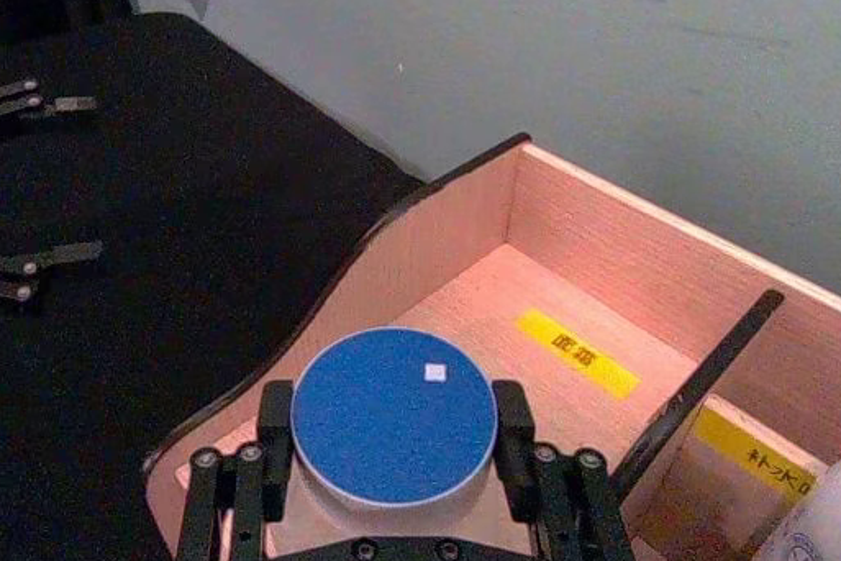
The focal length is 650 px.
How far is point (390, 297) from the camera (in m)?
0.256
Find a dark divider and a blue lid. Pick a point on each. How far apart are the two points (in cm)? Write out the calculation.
Dark divider: pixel (725, 355), depth: about 18.7 cm
Blue lid: pixel (395, 419), depth: about 14.3 cm
Offset in the image plane: about 9.9 cm
Depth offset = 18.7 - 14.3 = 4.4 cm
Total distance = sqrt(offset in the image plane^2 + depth offset^2) = sqrt(9.9^2 + 4.4^2) = 10.8 cm
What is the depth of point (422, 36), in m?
0.431
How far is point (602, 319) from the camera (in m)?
0.264
